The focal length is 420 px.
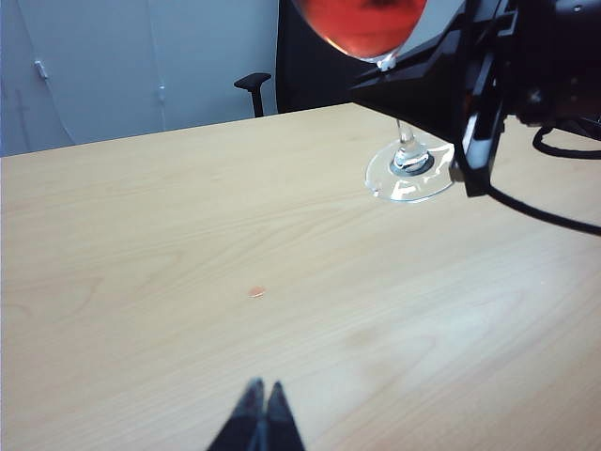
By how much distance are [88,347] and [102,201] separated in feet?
0.807

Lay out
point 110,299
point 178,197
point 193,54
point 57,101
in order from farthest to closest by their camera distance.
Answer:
point 193,54 > point 57,101 > point 178,197 > point 110,299

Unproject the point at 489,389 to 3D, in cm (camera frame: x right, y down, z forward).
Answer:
(11.9, 10.7, 28.1)

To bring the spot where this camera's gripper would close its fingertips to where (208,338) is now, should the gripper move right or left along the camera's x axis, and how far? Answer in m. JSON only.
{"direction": "left", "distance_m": 0.065}

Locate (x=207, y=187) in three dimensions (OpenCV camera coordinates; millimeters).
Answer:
(-130, -50, 546)

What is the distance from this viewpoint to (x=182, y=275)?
385 millimetres

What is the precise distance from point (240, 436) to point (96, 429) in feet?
0.727

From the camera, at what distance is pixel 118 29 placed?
1700 mm

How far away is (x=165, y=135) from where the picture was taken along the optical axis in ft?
2.356

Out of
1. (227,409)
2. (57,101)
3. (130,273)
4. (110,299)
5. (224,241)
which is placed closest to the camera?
(227,409)

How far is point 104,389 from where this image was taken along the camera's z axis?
0.913 ft

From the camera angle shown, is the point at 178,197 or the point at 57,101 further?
the point at 57,101

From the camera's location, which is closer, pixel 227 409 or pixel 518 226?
pixel 227 409

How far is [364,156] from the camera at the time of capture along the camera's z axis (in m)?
0.648

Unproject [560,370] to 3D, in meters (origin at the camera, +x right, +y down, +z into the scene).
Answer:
(0.174, 0.099, 0.295)

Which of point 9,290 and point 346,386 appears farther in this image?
point 9,290

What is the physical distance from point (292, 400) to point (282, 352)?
4.1cm

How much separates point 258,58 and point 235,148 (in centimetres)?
155.1

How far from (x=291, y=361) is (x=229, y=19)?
75.90 inches

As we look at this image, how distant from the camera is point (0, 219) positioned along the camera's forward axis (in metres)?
0.469

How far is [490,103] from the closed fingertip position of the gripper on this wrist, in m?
0.191

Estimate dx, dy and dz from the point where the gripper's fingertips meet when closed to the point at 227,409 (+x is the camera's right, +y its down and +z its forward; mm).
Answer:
(-41, 76, 172)

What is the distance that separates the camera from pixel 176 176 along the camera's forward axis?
574 mm

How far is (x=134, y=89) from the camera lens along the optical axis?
1.831m

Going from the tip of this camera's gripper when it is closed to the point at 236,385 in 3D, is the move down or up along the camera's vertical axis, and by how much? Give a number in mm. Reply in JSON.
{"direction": "down", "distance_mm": 67}

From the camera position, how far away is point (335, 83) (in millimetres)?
1766

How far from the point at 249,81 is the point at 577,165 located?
57.31 inches
